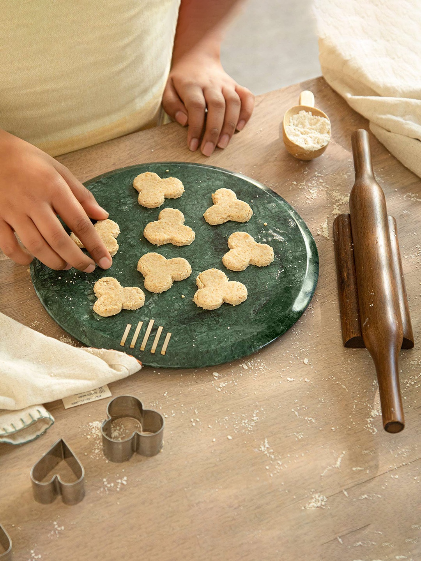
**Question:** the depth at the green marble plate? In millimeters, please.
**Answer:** The depth is 891 millimetres.

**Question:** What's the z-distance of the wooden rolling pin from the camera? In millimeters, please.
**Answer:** Estimated at 823 millimetres.

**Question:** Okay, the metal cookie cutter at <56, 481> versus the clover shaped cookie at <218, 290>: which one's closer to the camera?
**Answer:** The metal cookie cutter is in front.

